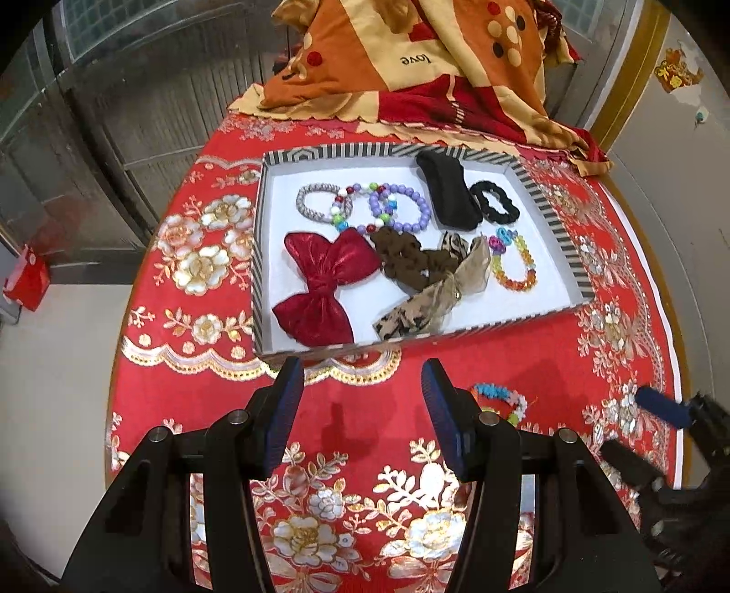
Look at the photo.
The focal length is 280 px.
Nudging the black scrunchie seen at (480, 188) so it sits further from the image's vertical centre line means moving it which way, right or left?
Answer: right
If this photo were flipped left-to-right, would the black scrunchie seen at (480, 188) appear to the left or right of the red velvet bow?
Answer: left
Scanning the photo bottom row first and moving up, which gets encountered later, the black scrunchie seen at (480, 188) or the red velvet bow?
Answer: the black scrunchie
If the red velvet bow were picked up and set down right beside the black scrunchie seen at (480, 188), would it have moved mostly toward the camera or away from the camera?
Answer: away from the camera
